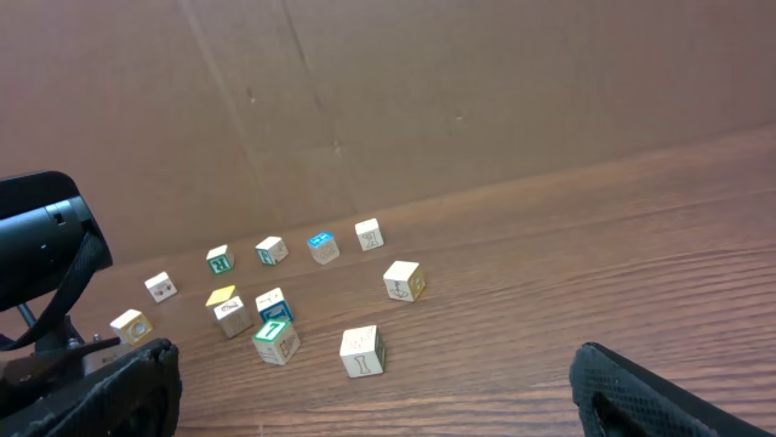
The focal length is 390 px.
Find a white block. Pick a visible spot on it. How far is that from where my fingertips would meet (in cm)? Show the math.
Where the fingertips would meet: at (383, 361), depth ≈ 9.5 cm
White block: at (361, 350), depth ≈ 32.6 cm
Forward = object depth − fingertip depth = 32.6 − 9.5 = 23.1 cm
Right of the fingertips ≈ -1.9 cm
Down from the fingertips ≈ 7.6 cm
Total distance = √(forward² + right² + down²) = √(23.1² + (-1.9)² + 7.6²) = 24.4 cm
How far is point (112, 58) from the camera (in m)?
0.602
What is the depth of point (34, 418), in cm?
6.2
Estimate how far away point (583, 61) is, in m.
0.525
